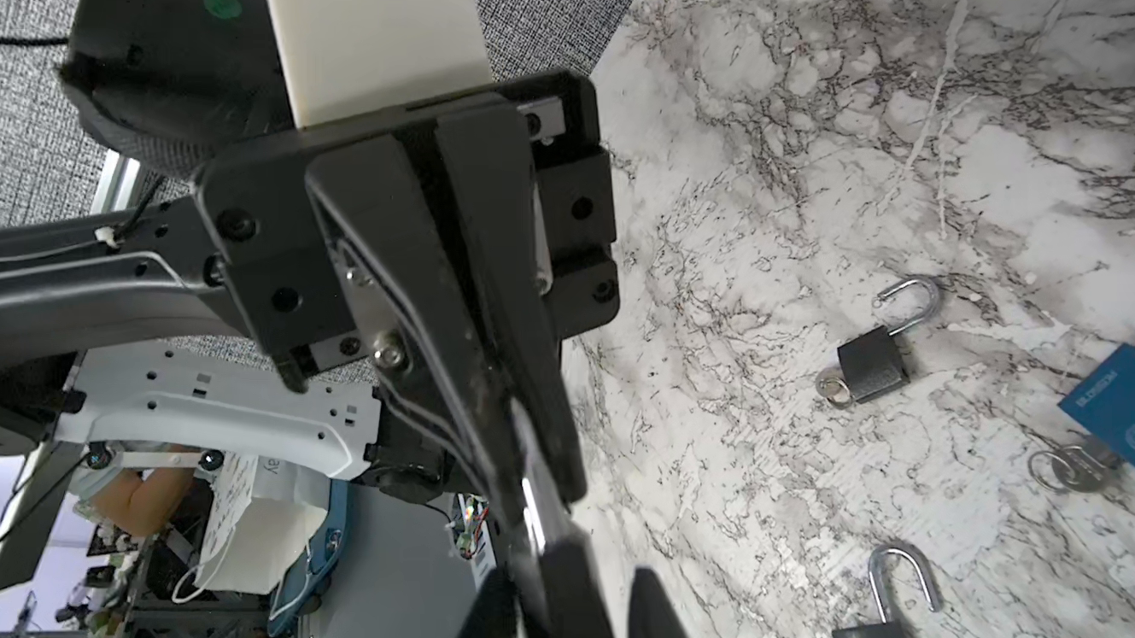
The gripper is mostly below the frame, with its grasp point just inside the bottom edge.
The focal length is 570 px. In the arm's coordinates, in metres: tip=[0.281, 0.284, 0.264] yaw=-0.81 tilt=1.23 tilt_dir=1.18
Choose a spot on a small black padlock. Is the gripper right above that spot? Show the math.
Small black padlock: at (582, 635)
Going straight down, the gripper lands at: (1035, 633)
Gap right in the image ≈ 0.014 m, ignoring height (the point only appears left of the landing spot because of the viewpoint)
Gap up in the image ≈ -0.005 m
Image right, in the arm's axes = (cos(yaw), sin(yaw)) = (cos(-0.81), sin(-0.81)) = (0.689, -0.724)
Image up, in the arm's axes = (-sin(yaw), cos(yaw)) = (0.724, 0.689)
Move = gap right · image right + gap up · image up = 0.014 · (0.689, -0.724) + (-0.005) · (0.724, 0.689) = (0.006, -0.014) m
Target = tip + move = (0.281, 0.284) + (0.006, -0.014) = (0.287, 0.270) m
Length of the move = √(0.006² + (-0.014)²) = 0.015 m
Lined up (within 0.02 m)? 0.015 < 0.02, so yes
